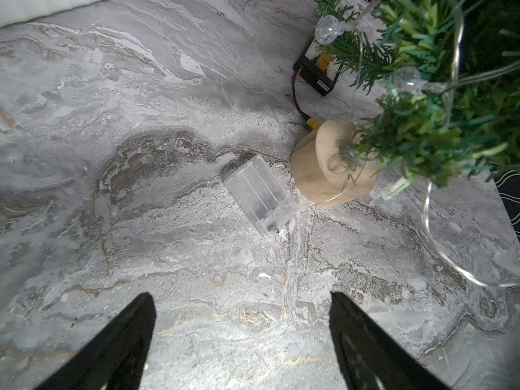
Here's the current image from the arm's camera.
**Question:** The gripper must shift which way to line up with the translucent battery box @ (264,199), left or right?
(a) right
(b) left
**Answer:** a

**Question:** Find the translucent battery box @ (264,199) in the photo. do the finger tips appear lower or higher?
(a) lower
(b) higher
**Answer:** a

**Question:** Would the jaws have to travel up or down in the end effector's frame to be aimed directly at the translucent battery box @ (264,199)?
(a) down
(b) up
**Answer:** a

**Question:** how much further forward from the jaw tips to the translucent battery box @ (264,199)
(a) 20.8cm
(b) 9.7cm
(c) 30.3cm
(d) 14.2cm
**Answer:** d

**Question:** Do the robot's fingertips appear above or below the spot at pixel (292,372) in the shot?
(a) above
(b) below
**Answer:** a

